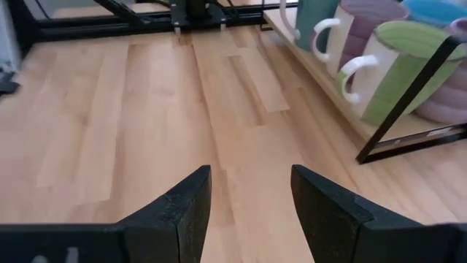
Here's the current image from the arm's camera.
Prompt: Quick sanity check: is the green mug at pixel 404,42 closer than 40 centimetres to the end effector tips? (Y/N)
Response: Y

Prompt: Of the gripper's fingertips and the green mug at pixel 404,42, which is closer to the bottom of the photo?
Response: the gripper's fingertips

